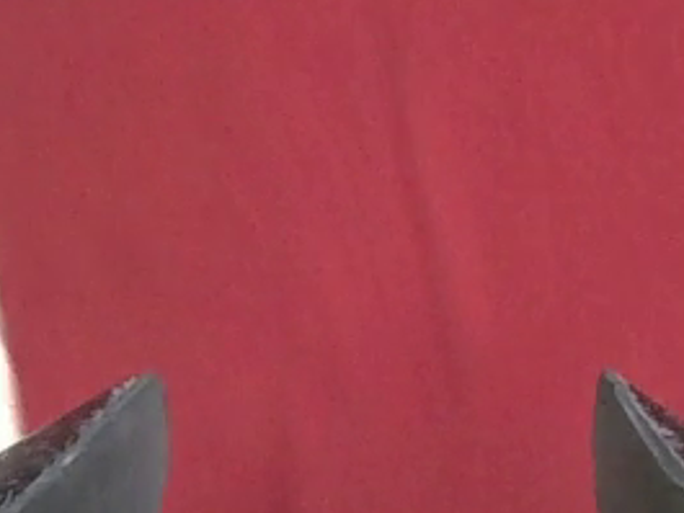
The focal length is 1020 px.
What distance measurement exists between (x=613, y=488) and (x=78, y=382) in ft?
0.60

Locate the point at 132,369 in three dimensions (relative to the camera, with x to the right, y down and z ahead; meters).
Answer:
(-0.057, 0.031, 0.281)

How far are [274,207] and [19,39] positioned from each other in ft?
0.26

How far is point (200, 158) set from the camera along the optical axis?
281mm

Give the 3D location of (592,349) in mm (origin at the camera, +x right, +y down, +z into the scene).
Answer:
(77, 28, 307)

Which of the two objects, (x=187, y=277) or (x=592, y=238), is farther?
(x=592, y=238)

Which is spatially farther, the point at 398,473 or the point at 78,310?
the point at 398,473

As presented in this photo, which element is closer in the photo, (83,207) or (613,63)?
(83,207)

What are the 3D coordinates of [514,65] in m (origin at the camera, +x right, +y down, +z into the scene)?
(0.051, -0.056, 0.298)

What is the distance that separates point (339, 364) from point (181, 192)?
0.07 meters

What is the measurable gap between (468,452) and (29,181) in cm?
14.6

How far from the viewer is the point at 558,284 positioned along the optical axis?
0.997 ft

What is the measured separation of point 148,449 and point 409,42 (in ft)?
0.59

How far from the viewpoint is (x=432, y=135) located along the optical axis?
0.29 m

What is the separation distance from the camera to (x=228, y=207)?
0.930 ft

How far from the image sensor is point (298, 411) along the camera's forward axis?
0.29 m

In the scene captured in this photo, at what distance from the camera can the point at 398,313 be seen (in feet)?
0.97

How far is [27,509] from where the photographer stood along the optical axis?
0.10 meters

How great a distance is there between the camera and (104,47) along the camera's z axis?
0.896ft

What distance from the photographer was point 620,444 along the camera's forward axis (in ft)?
0.41

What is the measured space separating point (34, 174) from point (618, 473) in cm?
19.1
